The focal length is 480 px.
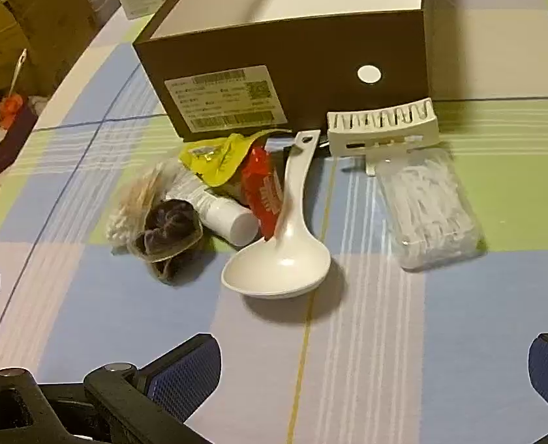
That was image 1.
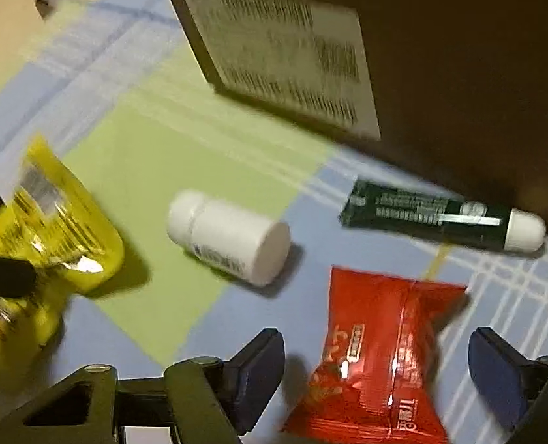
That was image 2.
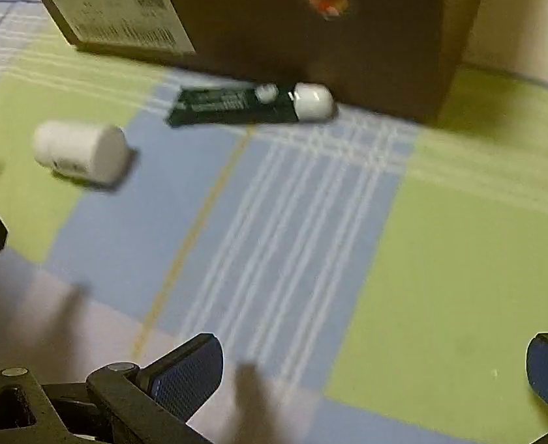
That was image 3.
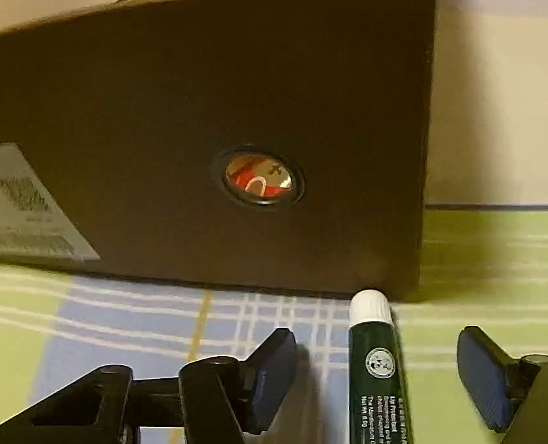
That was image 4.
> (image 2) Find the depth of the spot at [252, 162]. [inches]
9.1 inches
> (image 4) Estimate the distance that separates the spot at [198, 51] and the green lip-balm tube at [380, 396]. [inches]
3.7 inches
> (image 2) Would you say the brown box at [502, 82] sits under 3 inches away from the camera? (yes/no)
No
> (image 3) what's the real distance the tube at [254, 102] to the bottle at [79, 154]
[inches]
3.3 inches
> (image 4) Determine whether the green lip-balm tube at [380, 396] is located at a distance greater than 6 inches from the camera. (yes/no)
No
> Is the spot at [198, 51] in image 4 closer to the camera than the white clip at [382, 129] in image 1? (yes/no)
Yes
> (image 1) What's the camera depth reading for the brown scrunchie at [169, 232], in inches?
13.3 inches
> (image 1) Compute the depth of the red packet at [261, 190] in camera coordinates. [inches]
13.0 inches
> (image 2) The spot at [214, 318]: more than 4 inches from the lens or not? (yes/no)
Yes
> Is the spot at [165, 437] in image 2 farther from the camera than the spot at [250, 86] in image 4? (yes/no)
Yes
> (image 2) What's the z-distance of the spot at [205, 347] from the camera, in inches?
7.2 inches
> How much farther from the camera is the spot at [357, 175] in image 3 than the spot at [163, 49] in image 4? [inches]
3.8 inches
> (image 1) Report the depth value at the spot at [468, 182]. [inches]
13.6 inches
